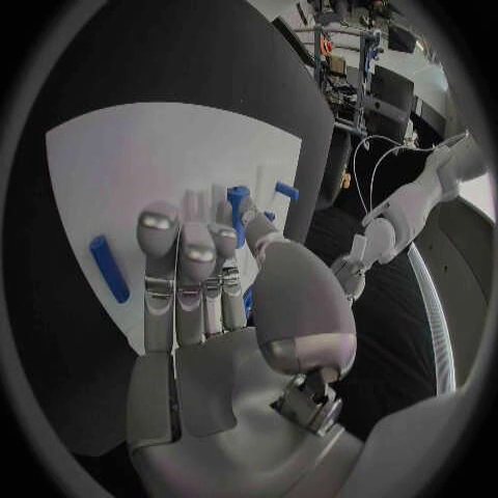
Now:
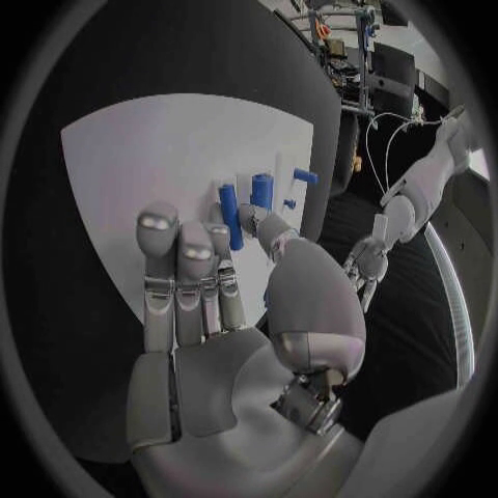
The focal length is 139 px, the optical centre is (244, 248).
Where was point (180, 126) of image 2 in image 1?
[160, 135]
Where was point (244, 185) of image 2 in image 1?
[219, 196]
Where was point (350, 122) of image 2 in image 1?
[342, 140]
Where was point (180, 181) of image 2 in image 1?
[157, 188]
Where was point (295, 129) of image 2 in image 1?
[281, 143]
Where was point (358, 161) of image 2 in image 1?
[347, 178]
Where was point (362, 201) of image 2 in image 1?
[348, 217]
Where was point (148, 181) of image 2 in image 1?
[127, 187]
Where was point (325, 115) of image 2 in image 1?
[316, 132]
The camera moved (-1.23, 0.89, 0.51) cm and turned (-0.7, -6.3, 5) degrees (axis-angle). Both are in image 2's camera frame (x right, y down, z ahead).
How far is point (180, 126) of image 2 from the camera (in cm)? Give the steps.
In image 1: (160, 135)
Lens distortion: too large to triangulate
Depth ≈ 8.4 cm
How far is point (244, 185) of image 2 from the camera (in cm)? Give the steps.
In image 1: (219, 196)
Lens distortion: too large to triangulate
Depth ≈ 15.7 cm
